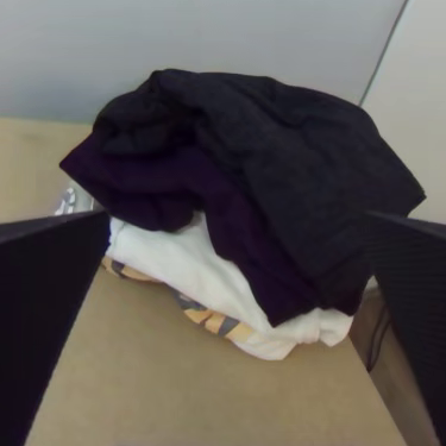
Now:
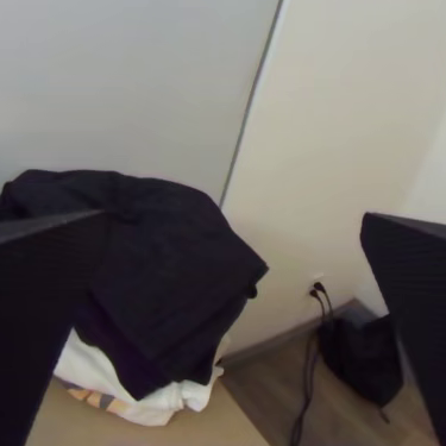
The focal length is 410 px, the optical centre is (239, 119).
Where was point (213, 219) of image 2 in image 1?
[374, 135]
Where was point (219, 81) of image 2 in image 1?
[359, 13]
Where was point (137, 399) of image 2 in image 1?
[272, 324]
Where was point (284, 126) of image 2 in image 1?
[412, 72]
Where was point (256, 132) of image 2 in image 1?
[385, 73]
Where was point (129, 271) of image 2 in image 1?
[299, 174]
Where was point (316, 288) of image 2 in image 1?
hidden
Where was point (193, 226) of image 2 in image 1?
[358, 139]
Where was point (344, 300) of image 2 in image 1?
hidden
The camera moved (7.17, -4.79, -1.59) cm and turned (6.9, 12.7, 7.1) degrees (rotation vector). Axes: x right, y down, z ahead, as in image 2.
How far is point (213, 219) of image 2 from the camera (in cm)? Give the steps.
Match in image 1: (374, 135)
Lens distortion: too large to triangulate
Estimated depth ≈ 39.2 cm
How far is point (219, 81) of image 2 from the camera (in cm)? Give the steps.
Match in image 1: (359, 13)
Lens distortion: too large to triangulate
Estimated depth ≈ 74.6 cm
